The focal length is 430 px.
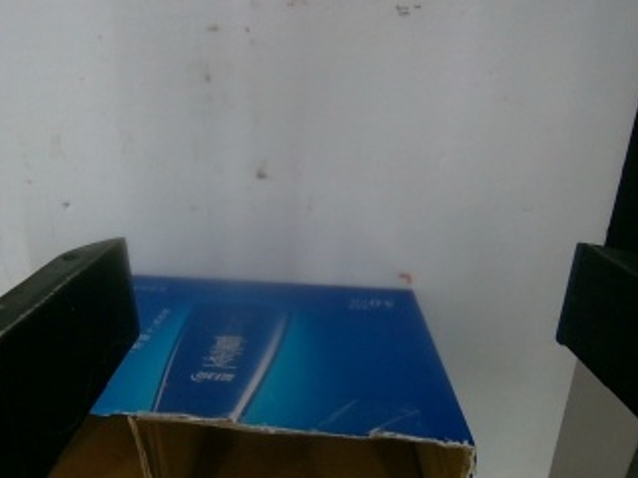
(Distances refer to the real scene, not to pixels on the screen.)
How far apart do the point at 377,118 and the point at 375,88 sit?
0.065ft

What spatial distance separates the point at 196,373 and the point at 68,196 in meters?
0.194

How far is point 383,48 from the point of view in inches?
11.29

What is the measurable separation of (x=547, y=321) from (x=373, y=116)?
0.211m

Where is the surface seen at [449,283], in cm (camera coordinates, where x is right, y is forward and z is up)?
(10.0, 33.7, -3.5)

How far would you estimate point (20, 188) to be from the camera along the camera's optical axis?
322mm

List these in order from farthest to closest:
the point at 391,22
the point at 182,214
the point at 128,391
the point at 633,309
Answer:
the point at 182,214 > the point at 391,22 > the point at 128,391 > the point at 633,309

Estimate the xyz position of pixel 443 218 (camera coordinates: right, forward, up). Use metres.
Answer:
(0.091, 0.321, 0.015)

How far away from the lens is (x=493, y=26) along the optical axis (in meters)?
0.282

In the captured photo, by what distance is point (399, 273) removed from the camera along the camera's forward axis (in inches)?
13.20

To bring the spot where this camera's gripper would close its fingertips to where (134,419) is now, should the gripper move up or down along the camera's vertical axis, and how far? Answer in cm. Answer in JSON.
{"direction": "down", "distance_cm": 7.4}

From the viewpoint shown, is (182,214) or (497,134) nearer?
(497,134)

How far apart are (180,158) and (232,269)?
9.3cm

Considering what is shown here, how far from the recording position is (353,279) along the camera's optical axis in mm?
338

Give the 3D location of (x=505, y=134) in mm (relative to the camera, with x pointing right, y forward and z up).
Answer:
(128, 302, 72)

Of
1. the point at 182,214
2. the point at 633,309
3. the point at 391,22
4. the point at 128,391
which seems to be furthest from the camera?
the point at 182,214

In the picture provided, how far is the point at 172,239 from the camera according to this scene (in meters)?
0.331

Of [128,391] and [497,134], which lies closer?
[128,391]

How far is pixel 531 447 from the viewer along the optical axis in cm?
38.3

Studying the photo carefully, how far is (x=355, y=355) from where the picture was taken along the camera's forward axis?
0.801 feet

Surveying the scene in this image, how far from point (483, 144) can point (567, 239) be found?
9.8 centimetres

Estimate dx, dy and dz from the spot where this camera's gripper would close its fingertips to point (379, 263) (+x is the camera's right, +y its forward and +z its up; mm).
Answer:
(40, 220, -13)

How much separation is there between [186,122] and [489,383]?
0.317m

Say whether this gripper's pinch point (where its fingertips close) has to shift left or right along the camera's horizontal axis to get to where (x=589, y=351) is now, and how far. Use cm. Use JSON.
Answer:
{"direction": "right", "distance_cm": 4.9}

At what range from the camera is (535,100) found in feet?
0.969

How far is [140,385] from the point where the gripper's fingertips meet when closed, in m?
0.148
